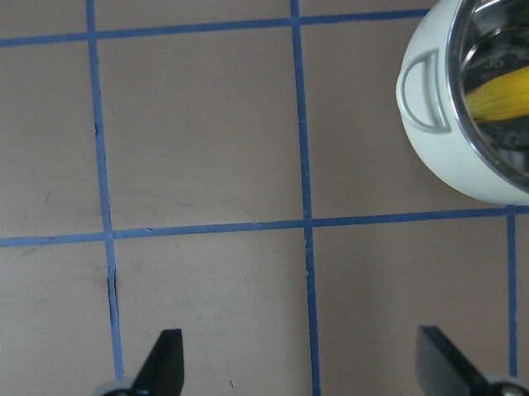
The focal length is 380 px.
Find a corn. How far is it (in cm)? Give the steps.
Pixel: (500, 99)
Endpoints: (496, 78), (505, 120)
Size in pixels = sqrt((505 - 496)^2 + (120 - 78)^2) = 43 px
Actual size ≈ 4.2 cm
Depth = focal length * actual size / size in pixels = 380 * 4.2 / 43 = 37.1 cm
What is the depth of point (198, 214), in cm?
46.0
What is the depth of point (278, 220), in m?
0.458
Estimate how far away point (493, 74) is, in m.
0.409
